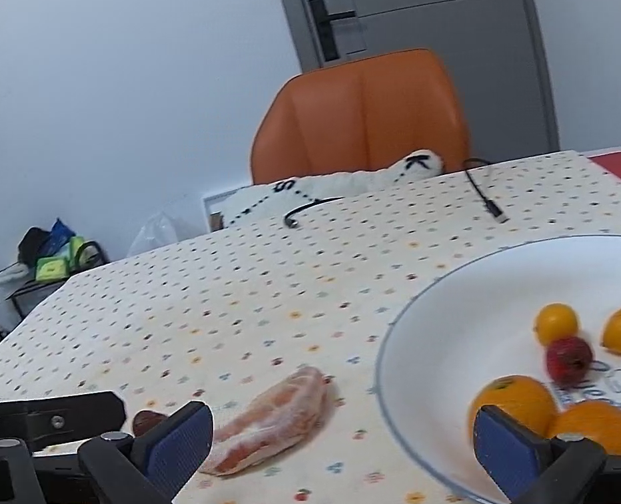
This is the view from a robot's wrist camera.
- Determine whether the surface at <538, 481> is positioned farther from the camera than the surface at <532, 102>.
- No.
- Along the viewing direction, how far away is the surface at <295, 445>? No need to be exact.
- 25 cm.
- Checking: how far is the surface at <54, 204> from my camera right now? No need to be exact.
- 195 cm.
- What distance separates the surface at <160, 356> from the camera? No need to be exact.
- 38 cm.
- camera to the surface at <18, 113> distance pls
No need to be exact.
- 180 cm.
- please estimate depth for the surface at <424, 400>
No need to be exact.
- 22 cm.
